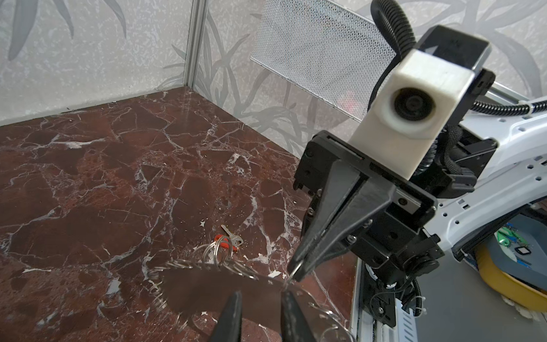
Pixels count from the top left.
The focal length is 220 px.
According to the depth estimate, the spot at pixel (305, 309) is 8.0 inches from the camera.
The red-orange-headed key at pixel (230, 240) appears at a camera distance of 15.8 inches.
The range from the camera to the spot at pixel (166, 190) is 16.8 inches.
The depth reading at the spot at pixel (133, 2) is 21.1 inches.
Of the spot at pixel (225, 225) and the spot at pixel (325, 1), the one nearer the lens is the spot at pixel (225, 225).
